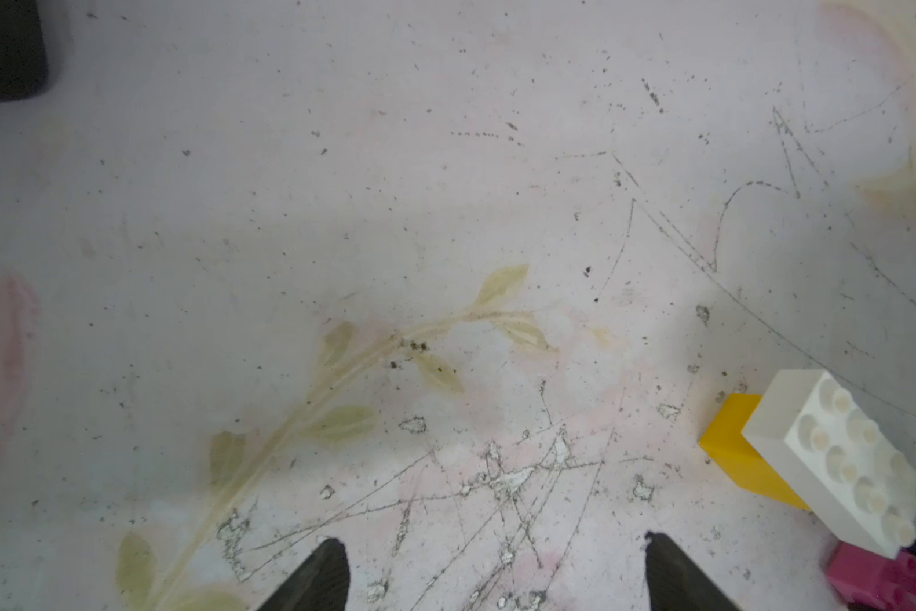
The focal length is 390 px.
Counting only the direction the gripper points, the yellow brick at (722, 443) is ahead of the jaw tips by 8.0 cm.
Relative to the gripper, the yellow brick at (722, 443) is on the right.
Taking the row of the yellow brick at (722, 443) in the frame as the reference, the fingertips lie below it.
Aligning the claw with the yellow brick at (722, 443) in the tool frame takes 10.5 cm right and 3.5 cm down.
